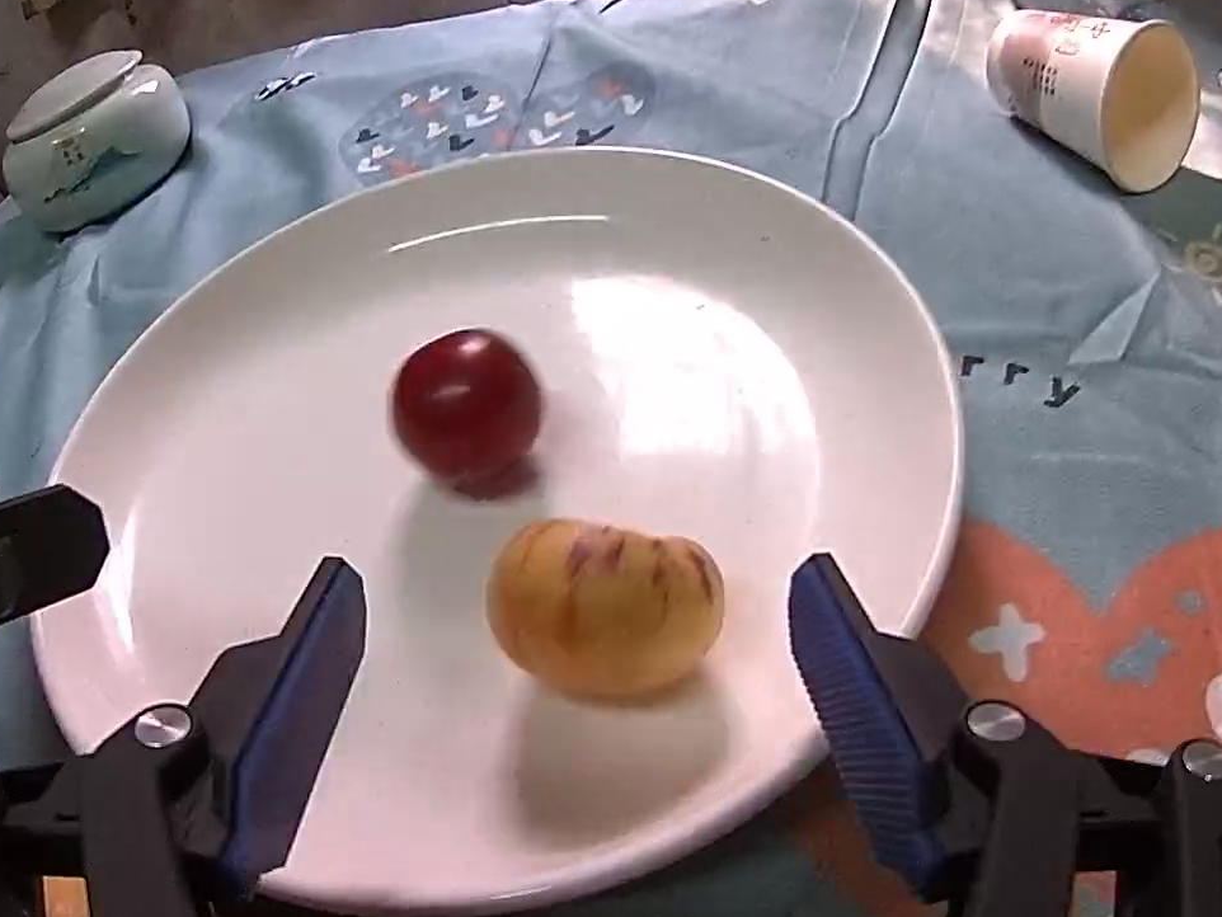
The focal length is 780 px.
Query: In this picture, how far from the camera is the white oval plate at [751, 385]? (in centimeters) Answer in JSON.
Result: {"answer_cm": 21.6}
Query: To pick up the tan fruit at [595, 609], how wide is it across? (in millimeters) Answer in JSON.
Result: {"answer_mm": 46}
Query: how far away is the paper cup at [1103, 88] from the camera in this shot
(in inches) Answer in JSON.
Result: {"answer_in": 9.0}
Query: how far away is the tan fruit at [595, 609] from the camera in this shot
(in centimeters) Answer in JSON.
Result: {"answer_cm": 13.9}
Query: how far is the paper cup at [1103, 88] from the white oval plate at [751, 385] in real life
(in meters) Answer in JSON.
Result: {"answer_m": 0.181}
